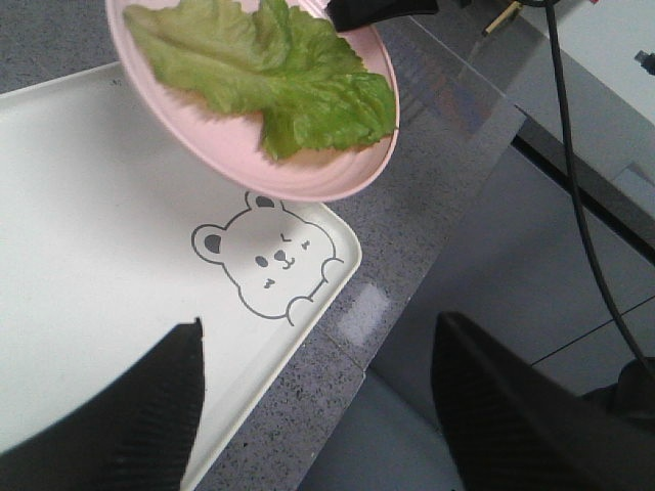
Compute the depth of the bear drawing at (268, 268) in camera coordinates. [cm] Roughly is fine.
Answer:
37 centimeters.
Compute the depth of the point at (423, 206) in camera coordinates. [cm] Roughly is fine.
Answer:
53 centimeters.
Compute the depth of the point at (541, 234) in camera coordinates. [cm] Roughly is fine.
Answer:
95 centimeters.
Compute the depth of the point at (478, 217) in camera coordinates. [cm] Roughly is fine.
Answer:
99 centimeters.
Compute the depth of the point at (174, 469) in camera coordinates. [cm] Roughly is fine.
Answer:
9 centimeters.
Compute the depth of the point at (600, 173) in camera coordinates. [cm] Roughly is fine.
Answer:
84 centimeters.
